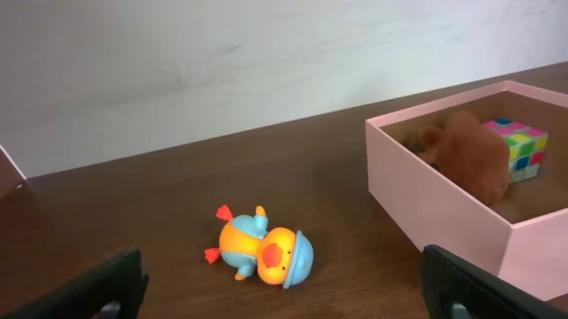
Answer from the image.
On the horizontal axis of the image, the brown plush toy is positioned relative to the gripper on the right.
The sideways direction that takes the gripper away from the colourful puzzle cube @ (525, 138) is left.
